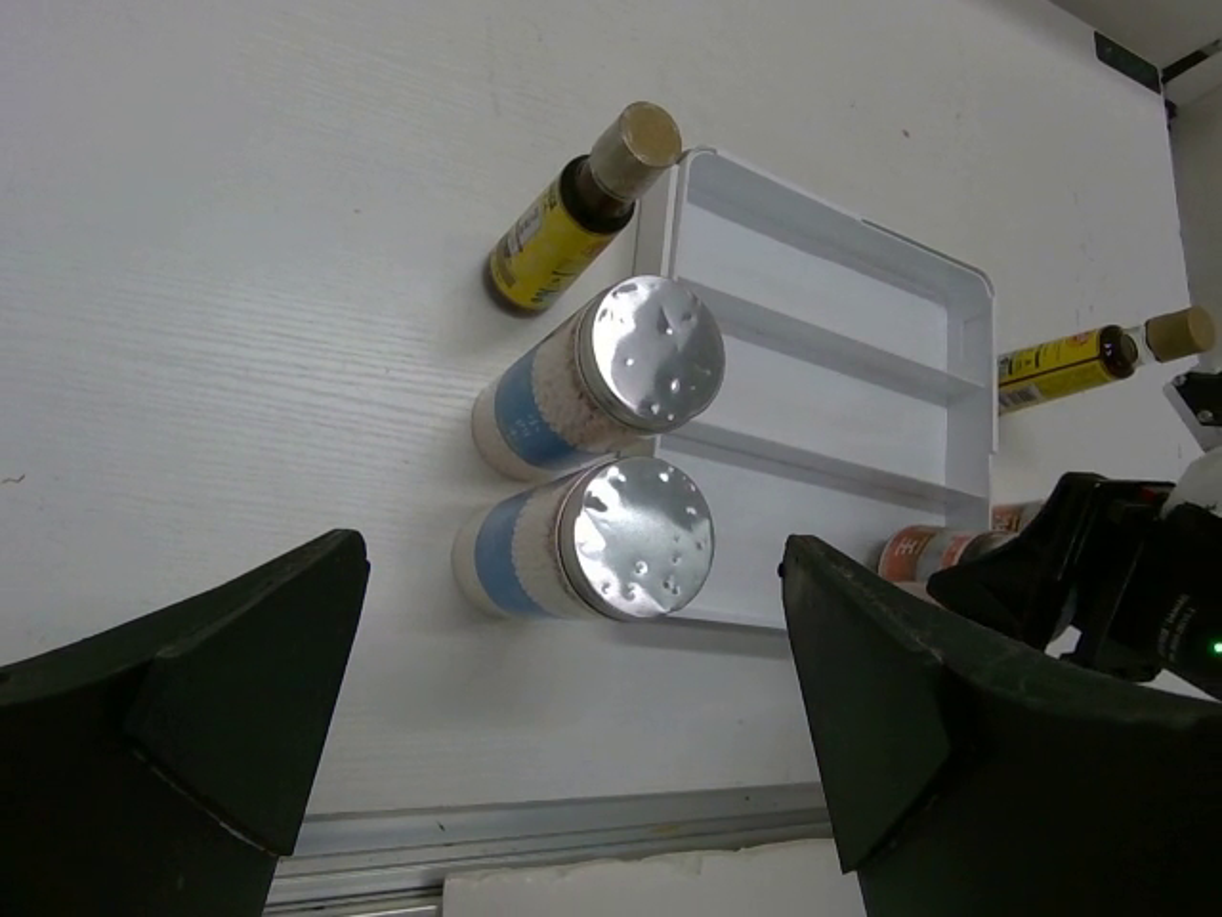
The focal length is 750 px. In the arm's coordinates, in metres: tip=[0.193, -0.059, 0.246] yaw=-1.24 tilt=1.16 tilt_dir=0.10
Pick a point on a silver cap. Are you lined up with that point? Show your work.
Silver cap: pixel (634, 516)
Where the gripper would land if it went straight down: (360, 595)
Error right in the image ≈ 0.065 m
Error up in the image ≈ 0.022 m
Image right, in the arm's axes = (cos(yaw), sin(yaw)) = (cos(-1.24), sin(-1.24)) = (0.325, -0.946)
Image up, in the arm's axes = (-sin(yaw), cos(yaw)) = (0.946, 0.325)
Move = error right · image right + error up · image up = 0.065 · (0.325, -0.946) + 0.022 · (0.946, 0.325) = (0.042, -0.054) m
New position = tip + move = (0.193, -0.059) + (0.042, -0.054) = (0.235, -0.113) m
Distance to move = √(0.042² + (-0.054)²) = 0.068 m
Lined up (within 0.02 m)? 0.068 ≥ 0.02, so no
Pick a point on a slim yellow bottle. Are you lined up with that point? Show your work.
Slim yellow bottle: pixel (587, 205)
Where the gripper would land if it went straight down: (360, 595)
Error right in the image ≈ 0.063 m
Error up in the image ≈ 0.160 m
Image right, in the arm's axes = (cos(yaw), sin(yaw)) = (cos(-1.24), sin(-1.24)) = (0.325, -0.946)
Image up, in the arm's axes = (-sin(yaw), cos(yaw)) = (0.946, 0.325)
Move = error right · image right + error up · image up = 0.063 · (0.325, -0.946) + 0.160 · (0.946, 0.325) = (0.172, -0.008) m
New position = tip + move = (0.193, -0.059) + (0.172, -0.008) = (0.365, -0.067) m
Distance to move = √(0.172² + (-0.008)²) = 0.172 m
Lined up (within 0.02 m)? 0.172 ≥ 0.02, so no
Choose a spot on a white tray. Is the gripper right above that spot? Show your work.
White tray: pixel (846, 430)
Where the gripper would land if it went straight down: (360, 595)
Error right in the image ≈ 0.306 m
Error up in the image ≈ 0.115 m
Image right, in the arm's axes = (cos(yaw), sin(yaw)) = (cos(-1.24), sin(-1.24)) = (0.325, -0.946)
Image up, in the arm's axes = (-sin(yaw), cos(yaw)) = (0.946, 0.325)
Move = error right · image right + error up · image up = 0.306 · (0.325, -0.946) + 0.115 · (0.946, 0.325) = (0.208, -0.252) m
New position = tip + move = (0.193, -0.059) + (0.208, -0.252) = (0.401, -0.311) m
Distance to move = √(0.208² + (-0.252)²) = 0.327 m
Lined up (within 0.02 m)? 0.327 ≥ 0.02, so no
